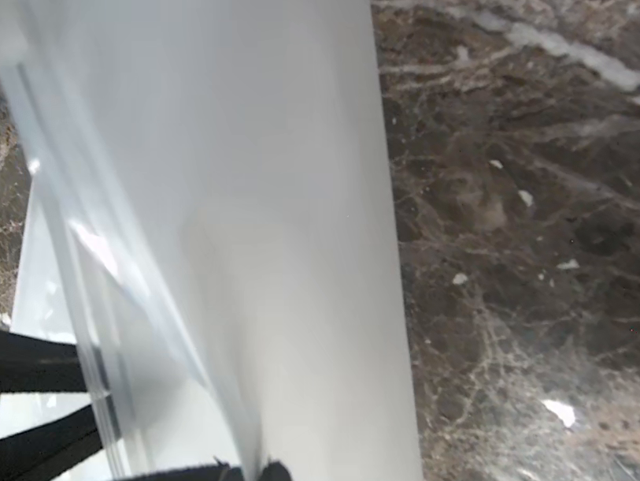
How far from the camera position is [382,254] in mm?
183

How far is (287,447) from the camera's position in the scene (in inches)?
6.42

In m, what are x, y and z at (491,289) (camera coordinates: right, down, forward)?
(0.049, 0.012, 0.167)

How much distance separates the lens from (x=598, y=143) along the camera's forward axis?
152 mm

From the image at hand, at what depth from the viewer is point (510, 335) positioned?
16.6cm

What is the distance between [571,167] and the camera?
156 mm

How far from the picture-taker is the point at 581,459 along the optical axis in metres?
0.158

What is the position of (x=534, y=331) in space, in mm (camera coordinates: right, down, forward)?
(58, 23, 162)

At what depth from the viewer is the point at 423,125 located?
0.175 metres

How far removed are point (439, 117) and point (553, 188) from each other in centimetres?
3.8

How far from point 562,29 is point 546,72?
11mm

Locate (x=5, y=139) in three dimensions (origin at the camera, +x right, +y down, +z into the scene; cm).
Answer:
(-19.7, -5.9, 30.4)

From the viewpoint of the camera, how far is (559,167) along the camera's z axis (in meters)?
0.157

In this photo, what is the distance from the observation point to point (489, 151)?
16.6cm

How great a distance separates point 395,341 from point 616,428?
6.1 cm
